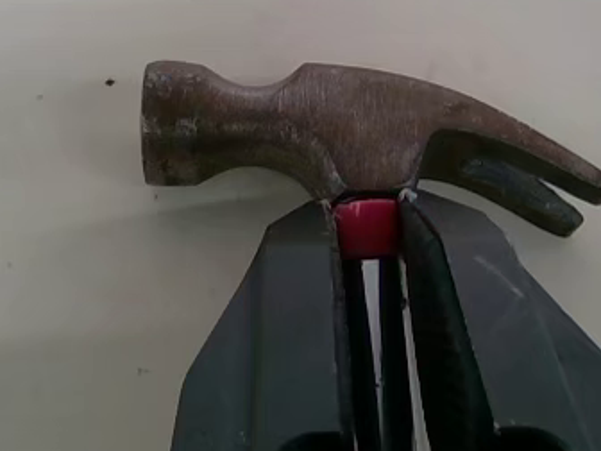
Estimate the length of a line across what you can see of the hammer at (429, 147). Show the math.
Actual size ≈ 6.8 cm
Edges: (142, 112), (598, 168)
Size in pixels = sqrt((598 - 142)^2 + (168 - 112)^2) = 459 px
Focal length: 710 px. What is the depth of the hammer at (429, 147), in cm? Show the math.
Distance = focal length * actual size / size in pixels = 710 * 6.8 / 459 = 10.5 cm
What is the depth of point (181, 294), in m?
0.102
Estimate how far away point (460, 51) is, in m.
0.135
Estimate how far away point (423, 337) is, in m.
0.082
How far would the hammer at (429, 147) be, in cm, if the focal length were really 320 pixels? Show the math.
Distance = focal length * actual size / size in pixels = 320 * 6.8 / 459 = 4.7 cm
